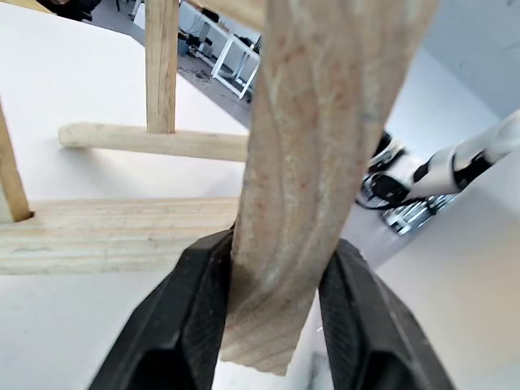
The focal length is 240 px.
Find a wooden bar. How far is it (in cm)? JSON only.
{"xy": [163, 109], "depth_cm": 24.1}
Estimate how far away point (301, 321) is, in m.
0.087
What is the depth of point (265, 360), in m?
0.103
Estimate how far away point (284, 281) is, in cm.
7.8
